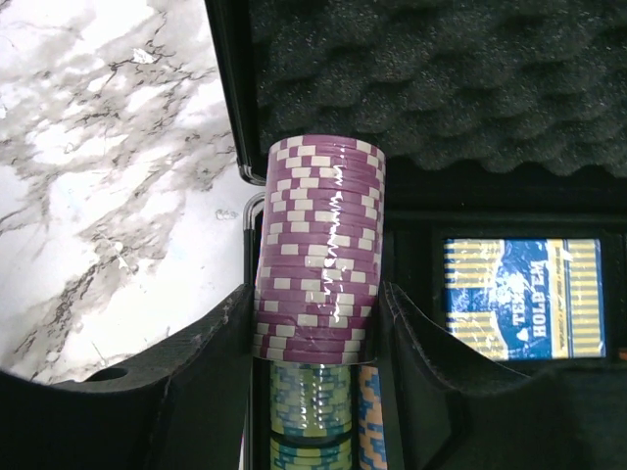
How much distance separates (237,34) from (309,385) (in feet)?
0.471

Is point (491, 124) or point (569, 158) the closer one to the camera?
point (491, 124)

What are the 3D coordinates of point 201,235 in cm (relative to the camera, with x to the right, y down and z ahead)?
(-6.2, 0.0, 24.2)

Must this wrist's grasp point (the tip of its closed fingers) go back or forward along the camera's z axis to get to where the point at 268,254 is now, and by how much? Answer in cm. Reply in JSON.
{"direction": "back", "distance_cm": 2.1}

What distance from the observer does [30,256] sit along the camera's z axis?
0.235 m

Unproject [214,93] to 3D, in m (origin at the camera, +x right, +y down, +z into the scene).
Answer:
(-0.057, -0.082, 0.250)

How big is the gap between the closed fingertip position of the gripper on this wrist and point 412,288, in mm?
96

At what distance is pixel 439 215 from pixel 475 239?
30 mm

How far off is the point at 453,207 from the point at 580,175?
0.233 feet

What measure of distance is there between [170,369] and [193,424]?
1.1 cm

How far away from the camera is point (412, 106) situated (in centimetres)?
16.6

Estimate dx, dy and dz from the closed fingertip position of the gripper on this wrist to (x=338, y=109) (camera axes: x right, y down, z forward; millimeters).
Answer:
(9, -72, 24)

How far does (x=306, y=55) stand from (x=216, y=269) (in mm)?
137

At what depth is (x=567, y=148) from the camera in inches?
7.92

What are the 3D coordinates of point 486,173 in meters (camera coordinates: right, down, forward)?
(0.088, -0.031, 0.211)

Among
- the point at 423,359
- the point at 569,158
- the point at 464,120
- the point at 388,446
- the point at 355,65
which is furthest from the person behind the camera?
the point at 569,158

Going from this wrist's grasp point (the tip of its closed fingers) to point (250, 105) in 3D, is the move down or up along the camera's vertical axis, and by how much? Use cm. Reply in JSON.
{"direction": "up", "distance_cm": 6.8}

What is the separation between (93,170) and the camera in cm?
24.2

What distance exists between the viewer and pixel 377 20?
126 mm

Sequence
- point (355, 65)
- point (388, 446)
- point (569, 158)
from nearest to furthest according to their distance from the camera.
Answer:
point (388, 446) → point (355, 65) → point (569, 158)

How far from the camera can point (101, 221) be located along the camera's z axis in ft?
0.785

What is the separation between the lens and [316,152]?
12.4cm

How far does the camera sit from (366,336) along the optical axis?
12.6 cm

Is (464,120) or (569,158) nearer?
(464,120)

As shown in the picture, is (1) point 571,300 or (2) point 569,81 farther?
(1) point 571,300

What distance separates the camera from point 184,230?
0.241m

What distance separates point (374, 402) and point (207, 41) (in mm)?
220
